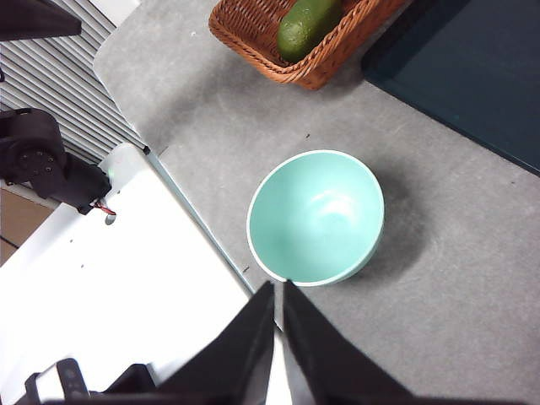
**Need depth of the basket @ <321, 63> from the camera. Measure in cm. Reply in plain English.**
Roughly 37.6 cm from the viewpoint.

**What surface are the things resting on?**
A grey, concrete-like tabletop

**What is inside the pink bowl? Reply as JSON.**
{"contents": "nothing", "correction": "the bowl is mint green, not pink"}

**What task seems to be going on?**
A robot handling items on a table

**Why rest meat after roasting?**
Resting lets the juices settle back into the meat, so less is lost when it is cut.

